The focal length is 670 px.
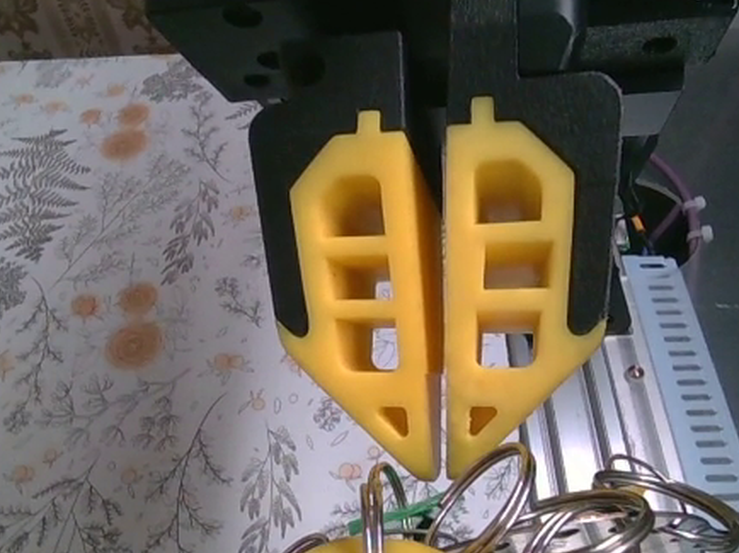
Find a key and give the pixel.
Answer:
(404, 514)

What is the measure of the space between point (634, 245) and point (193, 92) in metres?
0.41

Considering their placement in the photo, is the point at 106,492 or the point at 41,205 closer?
the point at 106,492

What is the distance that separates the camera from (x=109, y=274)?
0.50 metres

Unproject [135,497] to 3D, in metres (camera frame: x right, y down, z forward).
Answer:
(-0.140, 0.133, 0.385)

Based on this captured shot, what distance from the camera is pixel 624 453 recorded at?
393mm

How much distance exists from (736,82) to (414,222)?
618 mm

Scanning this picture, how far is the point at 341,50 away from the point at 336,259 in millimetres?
34

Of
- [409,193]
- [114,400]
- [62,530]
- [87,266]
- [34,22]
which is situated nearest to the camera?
[409,193]

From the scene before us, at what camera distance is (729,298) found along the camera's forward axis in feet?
1.52

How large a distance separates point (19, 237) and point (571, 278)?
0.52m

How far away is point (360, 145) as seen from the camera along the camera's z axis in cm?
11.0

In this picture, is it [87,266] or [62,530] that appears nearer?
[62,530]

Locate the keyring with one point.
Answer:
[372, 524]

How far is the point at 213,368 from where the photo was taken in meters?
0.44

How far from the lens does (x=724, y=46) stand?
25.37 inches

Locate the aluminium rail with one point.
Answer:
(697,431)

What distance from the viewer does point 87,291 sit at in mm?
487

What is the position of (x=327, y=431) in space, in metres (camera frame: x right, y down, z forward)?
(-0.026, 0.097, 0.409)

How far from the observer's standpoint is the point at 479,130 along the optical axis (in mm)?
105
